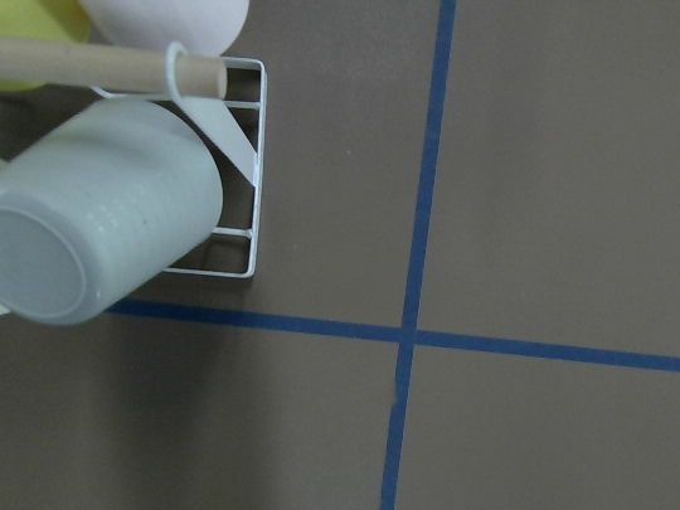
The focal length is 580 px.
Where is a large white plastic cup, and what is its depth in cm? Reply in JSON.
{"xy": [113, 195], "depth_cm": 21.2}
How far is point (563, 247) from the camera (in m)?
0.383
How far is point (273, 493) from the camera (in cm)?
36.9
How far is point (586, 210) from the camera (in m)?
0.384
